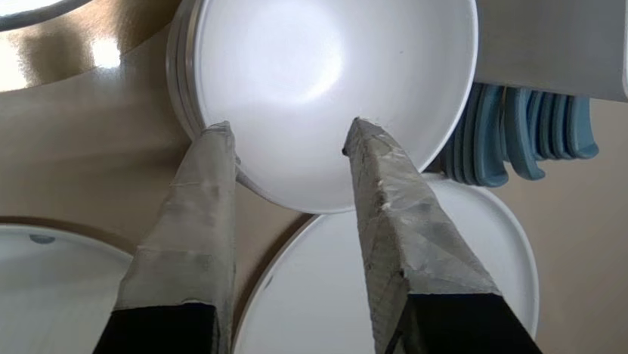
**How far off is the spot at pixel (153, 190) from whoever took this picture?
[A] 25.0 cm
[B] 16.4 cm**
A

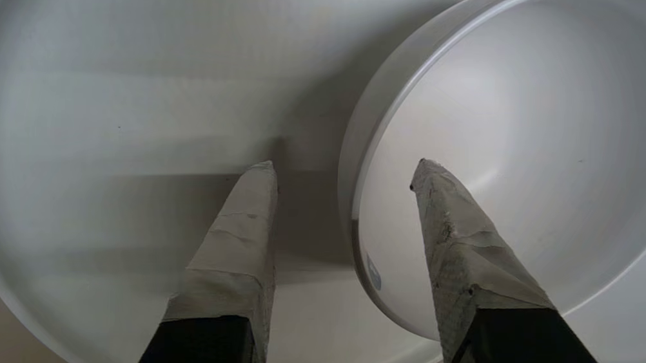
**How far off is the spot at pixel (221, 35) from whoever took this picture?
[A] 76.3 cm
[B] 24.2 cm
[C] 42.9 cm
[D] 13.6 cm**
D

